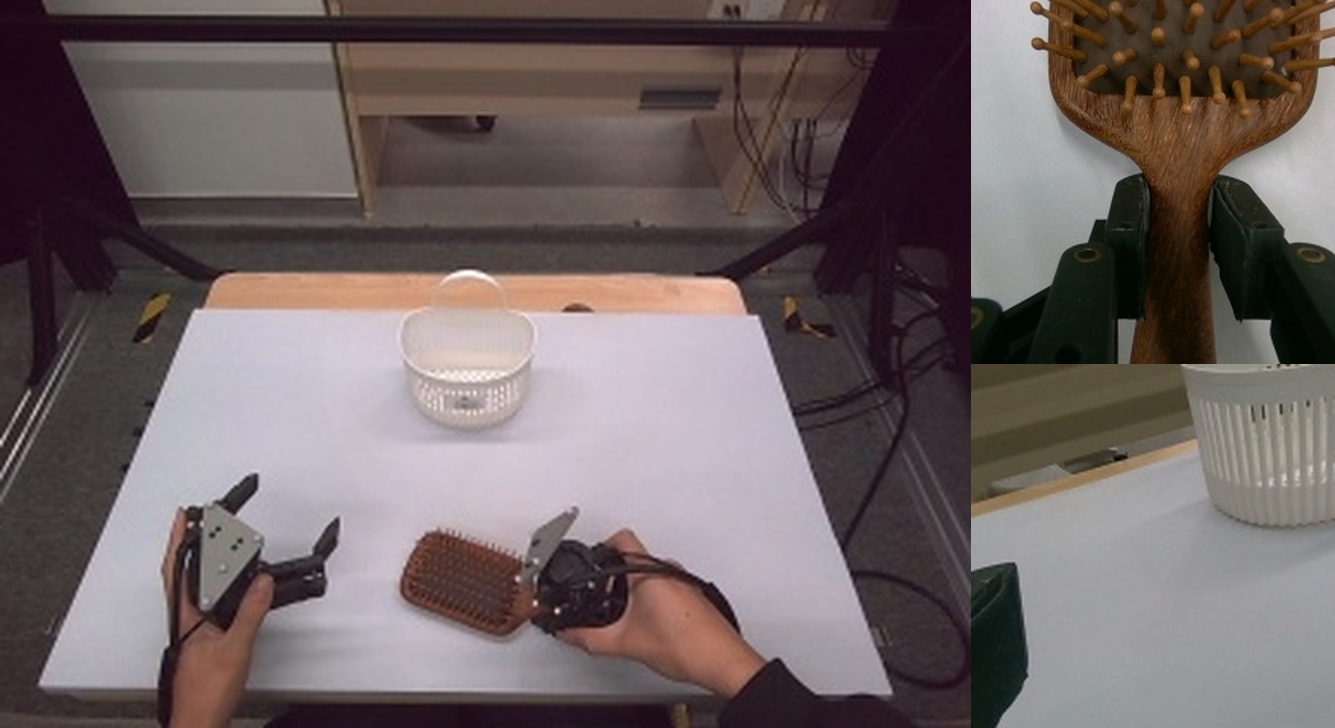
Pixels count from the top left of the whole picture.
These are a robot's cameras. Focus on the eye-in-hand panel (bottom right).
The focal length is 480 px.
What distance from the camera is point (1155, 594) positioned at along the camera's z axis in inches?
10.68

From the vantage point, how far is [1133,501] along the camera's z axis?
0.389 m

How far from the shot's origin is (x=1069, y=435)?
1.460 metres

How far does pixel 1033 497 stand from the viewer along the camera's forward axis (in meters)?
0.496

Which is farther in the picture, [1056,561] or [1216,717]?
[1056,561]

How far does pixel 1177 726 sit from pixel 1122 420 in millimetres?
1387

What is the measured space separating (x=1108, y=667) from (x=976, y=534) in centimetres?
21.3

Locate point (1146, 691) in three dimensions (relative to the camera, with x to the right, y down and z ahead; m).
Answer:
(-0.002, 0.063, 0.208)

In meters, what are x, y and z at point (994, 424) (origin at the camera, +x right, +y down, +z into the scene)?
(-0.436, -0.336, 1.374)

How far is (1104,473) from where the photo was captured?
0.518 metres

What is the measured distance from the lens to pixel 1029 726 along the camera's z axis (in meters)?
0.206

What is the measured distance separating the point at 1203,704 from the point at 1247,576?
93mm

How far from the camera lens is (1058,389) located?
1.382 metres

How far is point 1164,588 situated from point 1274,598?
0.064 meters

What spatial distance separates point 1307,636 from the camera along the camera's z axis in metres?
0.216

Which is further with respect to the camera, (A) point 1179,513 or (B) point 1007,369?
(B) point 1007,369

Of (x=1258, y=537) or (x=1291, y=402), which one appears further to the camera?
(x=1258, y=537)
